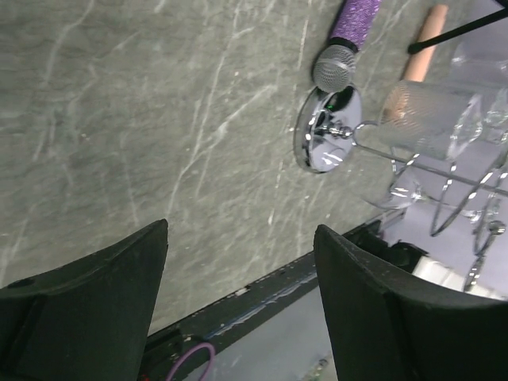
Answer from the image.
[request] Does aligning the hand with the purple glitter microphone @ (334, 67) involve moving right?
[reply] yes
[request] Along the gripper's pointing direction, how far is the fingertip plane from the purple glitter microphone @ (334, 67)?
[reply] 28 centimetres
